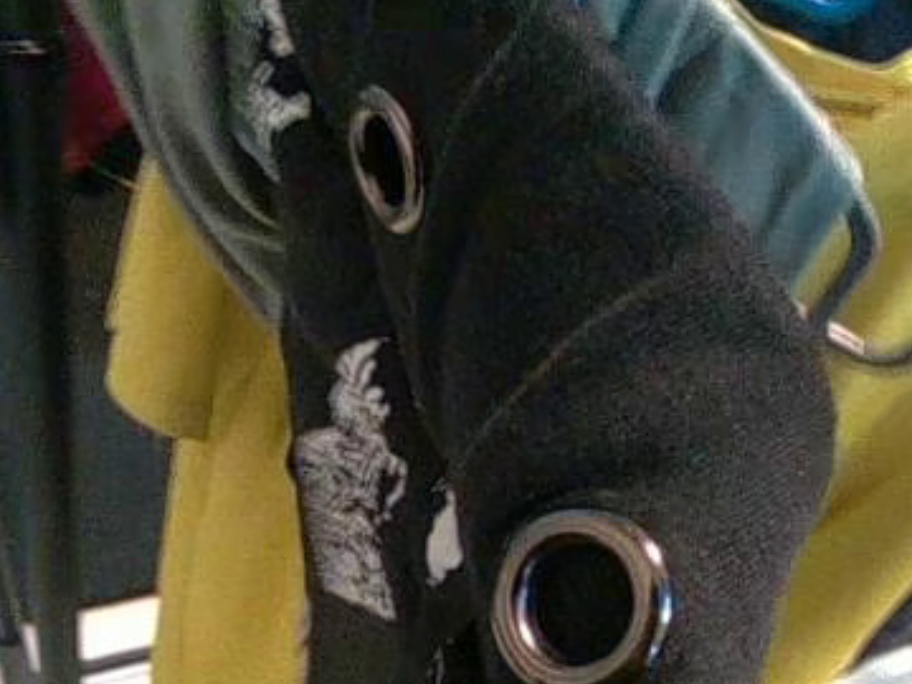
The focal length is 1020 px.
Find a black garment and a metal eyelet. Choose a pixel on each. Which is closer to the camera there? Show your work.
Black garment: at (604, 350), depth ≈ 7.0 cm
Metal eyelet: at (383, 153), depth ≈ 10.0 cm
Comparison: 7.0 < 10.0
Closer to the camera: black garment
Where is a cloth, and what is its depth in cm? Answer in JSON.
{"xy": [188, 381], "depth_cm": 39.6}
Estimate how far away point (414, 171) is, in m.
0.091
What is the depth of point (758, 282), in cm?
6.9
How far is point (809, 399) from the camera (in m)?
0.070
